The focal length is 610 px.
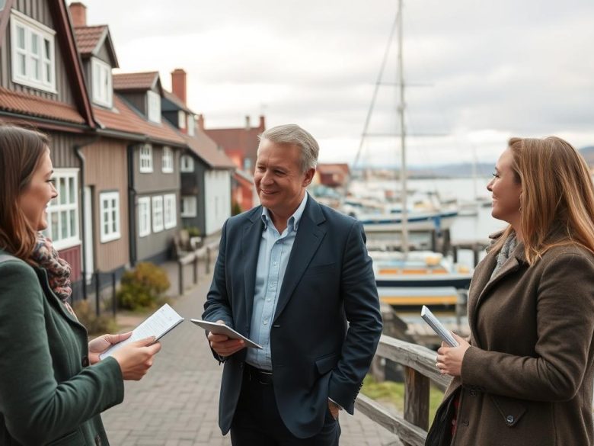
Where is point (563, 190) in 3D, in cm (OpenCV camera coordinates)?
(101, -12, 237)

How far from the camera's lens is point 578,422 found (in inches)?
91.0

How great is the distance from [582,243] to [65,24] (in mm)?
12377

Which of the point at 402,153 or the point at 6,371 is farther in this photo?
the point at 402,153

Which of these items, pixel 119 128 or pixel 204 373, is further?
pixel 119 128

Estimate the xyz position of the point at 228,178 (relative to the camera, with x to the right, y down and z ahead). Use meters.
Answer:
(-4.09, -2.62, 35.82)

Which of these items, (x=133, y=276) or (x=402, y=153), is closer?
(x=133, y=276)

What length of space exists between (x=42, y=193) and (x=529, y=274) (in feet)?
5.74

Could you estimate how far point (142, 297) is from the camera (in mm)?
14001

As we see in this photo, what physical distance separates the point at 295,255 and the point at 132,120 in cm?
1782

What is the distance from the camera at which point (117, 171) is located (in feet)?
58.7

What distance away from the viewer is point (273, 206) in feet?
9.83

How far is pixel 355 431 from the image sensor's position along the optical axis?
5752mm

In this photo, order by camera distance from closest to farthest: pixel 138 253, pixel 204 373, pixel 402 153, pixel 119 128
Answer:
1. pixel 204 373
2. pixel 119 128
3. pixel 138 253
4. pixel 402 153

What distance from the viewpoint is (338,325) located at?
2968 millimetres

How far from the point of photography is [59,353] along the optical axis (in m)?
1.85

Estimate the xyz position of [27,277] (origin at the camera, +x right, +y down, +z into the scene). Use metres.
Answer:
(-0.75, 0.15, 1.66)

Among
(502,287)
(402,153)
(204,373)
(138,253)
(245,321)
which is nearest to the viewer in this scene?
(502,287)

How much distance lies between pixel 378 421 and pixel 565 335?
7.94 ft

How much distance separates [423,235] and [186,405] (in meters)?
40.0

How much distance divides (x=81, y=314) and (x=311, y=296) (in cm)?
933

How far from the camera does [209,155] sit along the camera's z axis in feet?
104

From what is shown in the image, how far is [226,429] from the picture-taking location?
2.90 m
